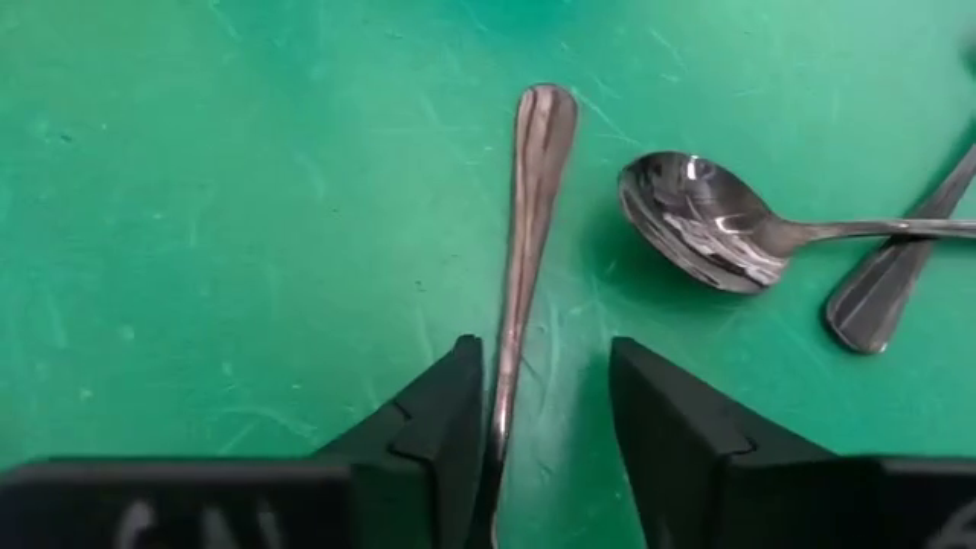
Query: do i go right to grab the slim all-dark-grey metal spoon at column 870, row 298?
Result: Yes.
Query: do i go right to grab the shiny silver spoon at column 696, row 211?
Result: Yes.
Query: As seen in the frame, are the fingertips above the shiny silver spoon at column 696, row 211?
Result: No.
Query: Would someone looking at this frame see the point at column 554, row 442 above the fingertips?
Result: No.
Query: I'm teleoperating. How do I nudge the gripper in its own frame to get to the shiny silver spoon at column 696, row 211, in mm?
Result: 35 millimetres right, 31 millimetres up, 14 millimetres forward.
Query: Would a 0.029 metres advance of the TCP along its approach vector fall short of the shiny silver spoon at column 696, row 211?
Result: No.
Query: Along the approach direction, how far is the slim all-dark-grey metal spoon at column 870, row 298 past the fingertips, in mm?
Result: Around 23 millimetres.
